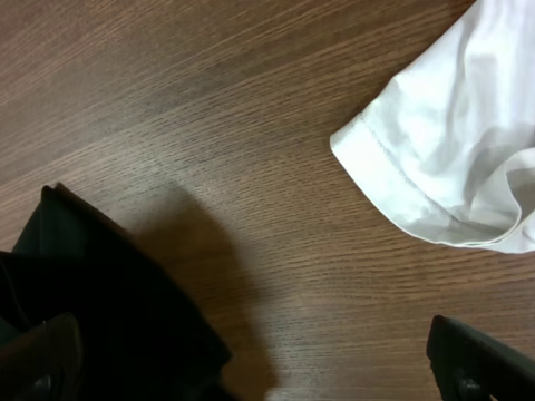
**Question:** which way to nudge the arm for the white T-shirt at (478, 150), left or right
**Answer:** right

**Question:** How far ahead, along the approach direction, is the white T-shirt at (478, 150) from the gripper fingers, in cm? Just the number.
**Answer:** 9.6

